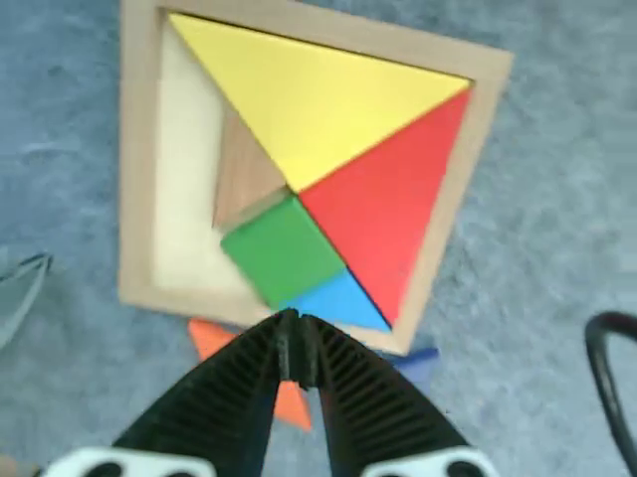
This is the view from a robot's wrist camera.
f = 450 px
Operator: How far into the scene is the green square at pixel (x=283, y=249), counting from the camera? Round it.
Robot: 17 cm
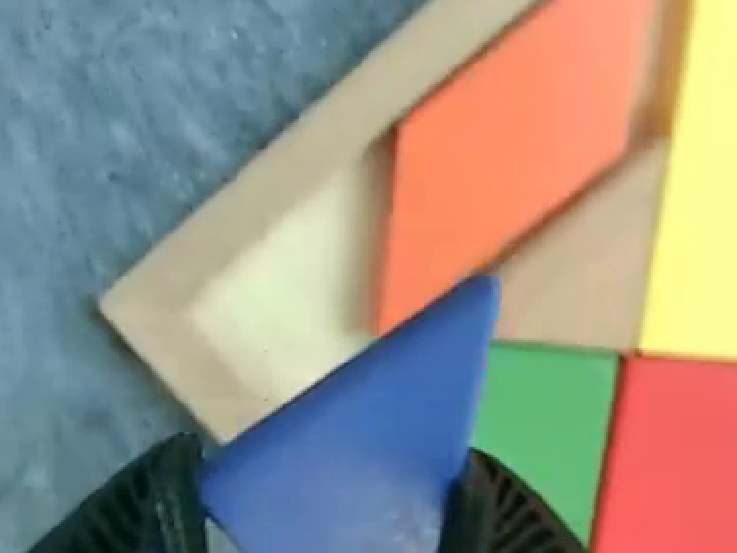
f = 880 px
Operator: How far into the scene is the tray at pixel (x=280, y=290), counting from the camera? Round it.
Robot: 14 cm
